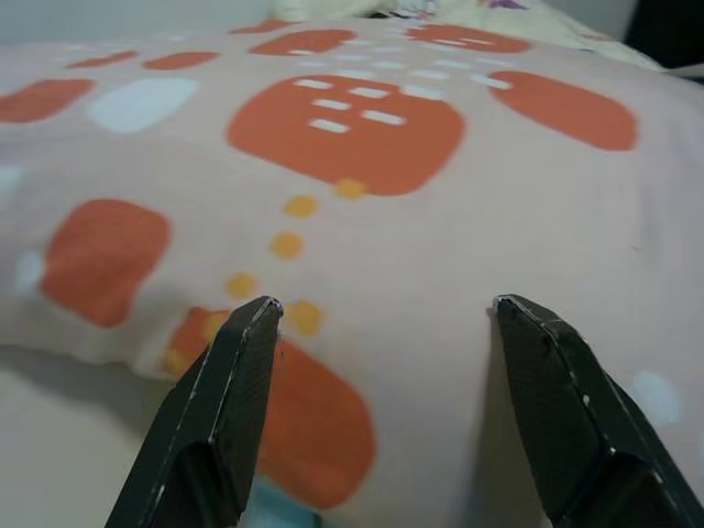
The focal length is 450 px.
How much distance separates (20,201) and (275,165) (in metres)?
0.109

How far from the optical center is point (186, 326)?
0.132 m

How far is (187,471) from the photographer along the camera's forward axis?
0.066m

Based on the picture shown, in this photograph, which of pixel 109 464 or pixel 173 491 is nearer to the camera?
pixel 173 491

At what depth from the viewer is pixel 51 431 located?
0.857ft

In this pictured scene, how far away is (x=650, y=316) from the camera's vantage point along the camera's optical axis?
0.109 m

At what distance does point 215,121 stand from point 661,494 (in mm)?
171

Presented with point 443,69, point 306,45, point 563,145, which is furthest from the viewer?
point 306,45

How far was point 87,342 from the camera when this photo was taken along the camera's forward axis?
15.9 centimetres

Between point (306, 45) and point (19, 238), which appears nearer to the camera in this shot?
point (19, 238)

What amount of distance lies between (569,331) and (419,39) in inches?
8.17

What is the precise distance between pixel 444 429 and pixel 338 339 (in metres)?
0.033

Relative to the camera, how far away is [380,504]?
108mm

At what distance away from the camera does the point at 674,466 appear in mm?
64

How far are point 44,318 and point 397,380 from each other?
138 mm

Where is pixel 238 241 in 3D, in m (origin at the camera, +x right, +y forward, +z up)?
(-0.035, 0.135, 0.007)

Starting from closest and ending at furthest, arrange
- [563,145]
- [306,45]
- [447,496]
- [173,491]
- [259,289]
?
[173,491], [447,496], [259,289], [563,145], [306,45]

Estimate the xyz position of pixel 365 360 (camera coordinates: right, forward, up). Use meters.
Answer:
(0.002, 0.110, -0.024)

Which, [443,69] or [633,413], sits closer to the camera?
[633,413]

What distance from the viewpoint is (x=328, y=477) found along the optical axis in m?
0.111

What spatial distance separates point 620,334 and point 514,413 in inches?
1.29

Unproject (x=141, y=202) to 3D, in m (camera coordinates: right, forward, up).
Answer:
(-0.074, 0.154, 0.021)

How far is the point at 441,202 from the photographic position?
0.132 meters
